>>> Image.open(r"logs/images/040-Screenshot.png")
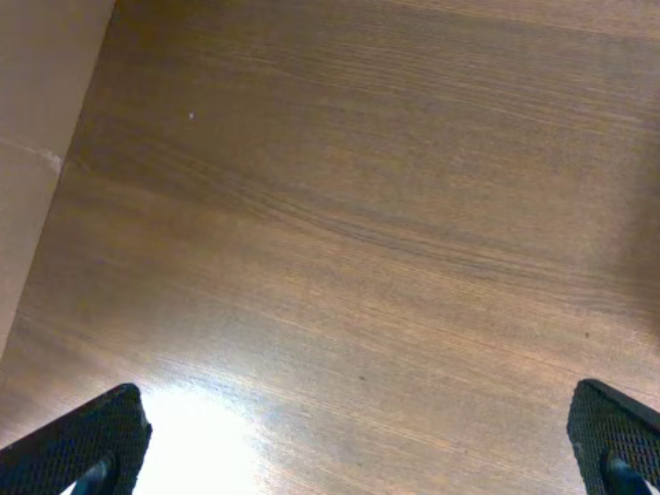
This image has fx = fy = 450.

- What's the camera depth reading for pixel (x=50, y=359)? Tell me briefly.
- It's 576 mm away.
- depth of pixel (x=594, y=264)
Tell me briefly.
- 408 mm or so.
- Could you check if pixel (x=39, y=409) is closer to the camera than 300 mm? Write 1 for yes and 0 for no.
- 0
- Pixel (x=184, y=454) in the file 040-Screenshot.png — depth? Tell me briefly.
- I'd estimate 508 mm.
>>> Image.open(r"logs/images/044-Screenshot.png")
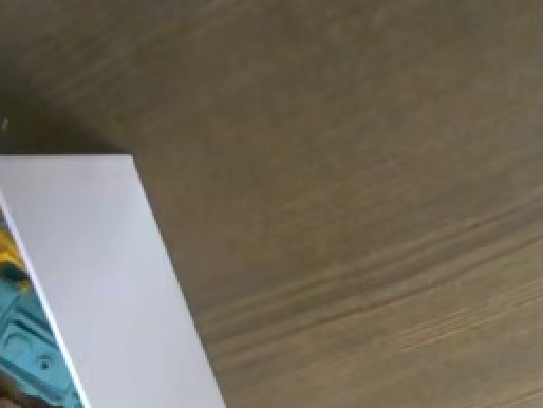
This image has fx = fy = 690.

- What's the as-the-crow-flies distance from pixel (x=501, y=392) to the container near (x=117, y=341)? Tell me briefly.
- Roughly 192 mm.
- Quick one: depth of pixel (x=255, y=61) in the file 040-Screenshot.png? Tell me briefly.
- It's 546 mm away.
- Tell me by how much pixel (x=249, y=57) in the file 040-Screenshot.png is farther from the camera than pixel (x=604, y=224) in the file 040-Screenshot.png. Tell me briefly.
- 139 mm, approximately.
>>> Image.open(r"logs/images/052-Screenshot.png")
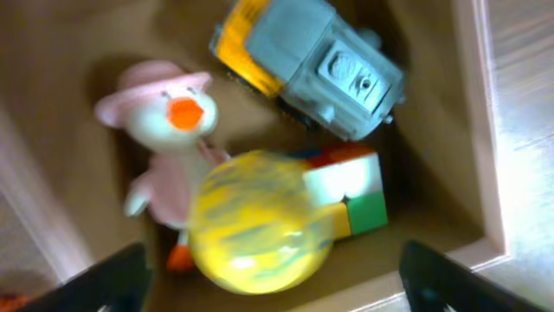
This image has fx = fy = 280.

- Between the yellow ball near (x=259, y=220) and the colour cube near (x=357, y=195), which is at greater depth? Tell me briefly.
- The colour cube.
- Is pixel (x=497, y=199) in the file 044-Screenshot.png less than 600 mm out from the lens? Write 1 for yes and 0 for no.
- 1
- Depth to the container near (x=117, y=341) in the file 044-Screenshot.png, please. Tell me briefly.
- It's 333 mm away.
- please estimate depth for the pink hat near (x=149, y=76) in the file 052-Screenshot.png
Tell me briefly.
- I'd estimate 152 mm.
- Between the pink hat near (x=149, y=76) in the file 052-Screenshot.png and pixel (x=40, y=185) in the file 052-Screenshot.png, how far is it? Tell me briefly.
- 73 mm or so.
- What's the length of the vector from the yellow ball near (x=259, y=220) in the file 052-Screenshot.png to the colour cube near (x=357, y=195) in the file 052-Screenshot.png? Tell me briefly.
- My estimate is 71 mm.
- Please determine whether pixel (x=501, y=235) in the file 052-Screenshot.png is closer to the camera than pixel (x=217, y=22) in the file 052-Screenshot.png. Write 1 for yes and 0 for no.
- 1
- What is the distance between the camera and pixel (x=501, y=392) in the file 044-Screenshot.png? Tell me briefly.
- I'd say 340 mm.
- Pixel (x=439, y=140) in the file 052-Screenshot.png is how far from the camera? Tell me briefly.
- Roughly 154 mm from the viewpoint.
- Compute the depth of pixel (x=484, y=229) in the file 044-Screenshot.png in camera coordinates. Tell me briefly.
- Roughly 338 mm.
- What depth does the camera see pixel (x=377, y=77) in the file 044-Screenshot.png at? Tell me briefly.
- It's about 352 mm away.
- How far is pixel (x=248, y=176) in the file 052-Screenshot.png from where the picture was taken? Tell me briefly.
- About 135 mm.
